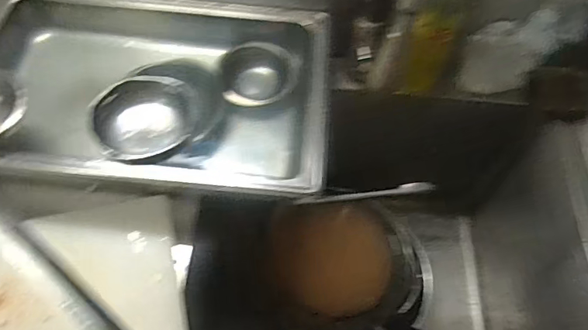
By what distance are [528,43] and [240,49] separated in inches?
18.45

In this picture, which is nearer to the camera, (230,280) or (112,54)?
(112,54)

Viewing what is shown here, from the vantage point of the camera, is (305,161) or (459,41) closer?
(305,161)

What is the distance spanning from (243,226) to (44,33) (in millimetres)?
517

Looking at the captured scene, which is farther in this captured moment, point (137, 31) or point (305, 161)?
point (137, 31)

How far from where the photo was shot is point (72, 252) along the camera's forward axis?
2.258 feet

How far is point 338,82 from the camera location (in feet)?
2.961

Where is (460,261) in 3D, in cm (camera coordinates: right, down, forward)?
(40.1, 23.3, 113.9)

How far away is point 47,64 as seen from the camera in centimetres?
81.8

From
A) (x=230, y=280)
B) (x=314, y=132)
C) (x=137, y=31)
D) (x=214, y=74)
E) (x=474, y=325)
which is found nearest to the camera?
(x=314, y=132)

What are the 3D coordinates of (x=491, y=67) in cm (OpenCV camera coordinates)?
(34.2, -17.0, 82.2)

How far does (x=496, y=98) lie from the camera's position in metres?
0.849

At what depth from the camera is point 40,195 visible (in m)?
0.695

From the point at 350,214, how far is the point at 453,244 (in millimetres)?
383

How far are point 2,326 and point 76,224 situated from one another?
0.190 metres

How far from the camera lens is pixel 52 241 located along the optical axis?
27.36 inches

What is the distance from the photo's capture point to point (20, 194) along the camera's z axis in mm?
673

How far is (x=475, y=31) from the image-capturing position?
81.3cm

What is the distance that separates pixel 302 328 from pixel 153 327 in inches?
14.39

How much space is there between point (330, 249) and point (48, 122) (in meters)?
0.573

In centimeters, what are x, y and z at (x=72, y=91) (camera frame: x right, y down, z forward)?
(-40.5, -13.5, 83.9)

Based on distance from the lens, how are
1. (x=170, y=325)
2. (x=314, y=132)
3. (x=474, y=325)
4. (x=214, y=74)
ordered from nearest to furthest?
(x=170, y=325), (x=314, y=132), (x=214, y=74), (x=474, y=325)

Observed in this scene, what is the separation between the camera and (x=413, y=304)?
0.942m
